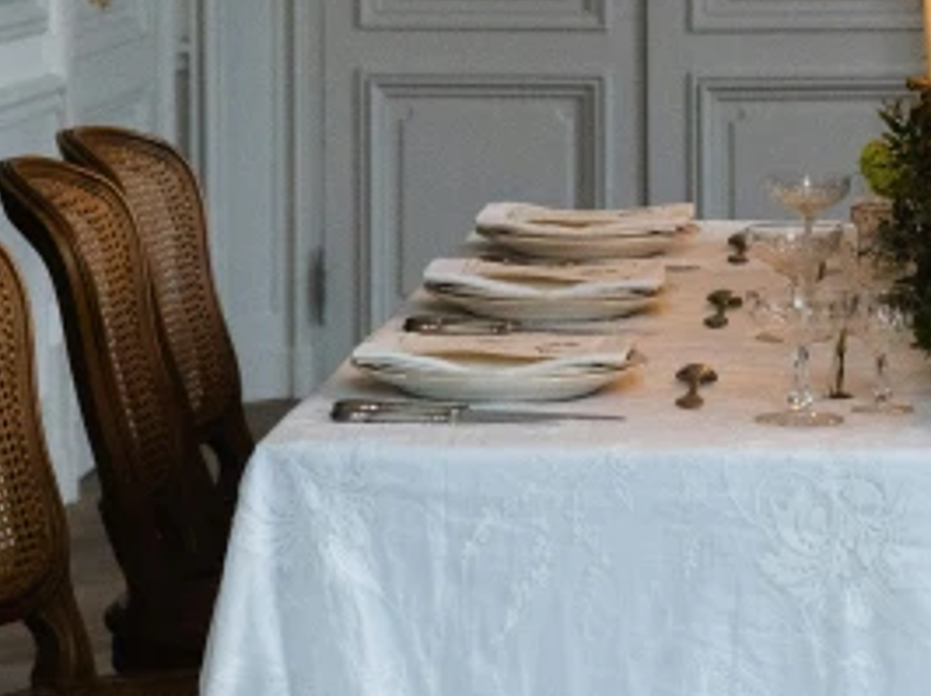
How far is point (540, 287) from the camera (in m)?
3.34
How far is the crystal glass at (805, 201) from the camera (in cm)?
308.0
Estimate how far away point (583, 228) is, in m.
3.85
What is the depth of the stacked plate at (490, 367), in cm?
280.7
